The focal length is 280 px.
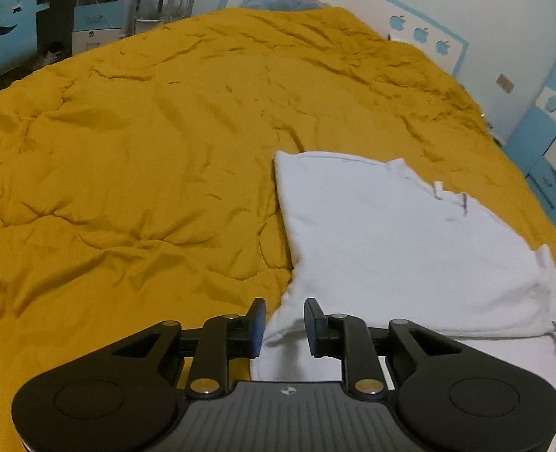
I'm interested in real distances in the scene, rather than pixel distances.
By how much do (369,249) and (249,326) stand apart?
184mm

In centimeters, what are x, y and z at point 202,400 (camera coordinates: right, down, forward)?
(-1.8, 4.1, 5.4)

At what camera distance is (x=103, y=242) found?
185mm

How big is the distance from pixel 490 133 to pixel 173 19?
80.79 inches

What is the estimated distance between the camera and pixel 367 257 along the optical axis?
0.247 metres

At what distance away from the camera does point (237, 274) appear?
212mm

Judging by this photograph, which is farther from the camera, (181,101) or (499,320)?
(181,101)

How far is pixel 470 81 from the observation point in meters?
1.429

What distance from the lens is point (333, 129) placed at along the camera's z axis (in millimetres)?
435

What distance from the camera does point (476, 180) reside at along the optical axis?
504mm

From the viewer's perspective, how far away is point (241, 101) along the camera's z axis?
41.1cm

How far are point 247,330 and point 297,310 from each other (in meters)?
0.082

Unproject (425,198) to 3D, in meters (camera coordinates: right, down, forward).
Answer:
(0.215, -0.042, 0.364)

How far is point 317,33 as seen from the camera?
99.8 cm

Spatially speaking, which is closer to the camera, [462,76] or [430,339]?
[430,339]

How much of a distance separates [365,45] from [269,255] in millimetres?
1253

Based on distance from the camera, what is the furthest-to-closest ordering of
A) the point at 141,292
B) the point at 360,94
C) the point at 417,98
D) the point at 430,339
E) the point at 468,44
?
1. the point at 468,44
2. the point at 417,98
3. the point at 360,94
4. the point at 141,292
5. the point at 430,339

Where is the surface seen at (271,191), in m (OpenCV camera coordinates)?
(-0.007, -0.036, 0.288)

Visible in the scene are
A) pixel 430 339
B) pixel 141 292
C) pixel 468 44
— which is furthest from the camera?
pixel 468 44

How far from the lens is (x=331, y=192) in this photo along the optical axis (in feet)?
0.982

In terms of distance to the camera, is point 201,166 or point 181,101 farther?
point 181,101

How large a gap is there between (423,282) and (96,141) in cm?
38.5

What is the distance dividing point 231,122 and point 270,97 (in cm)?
14.6
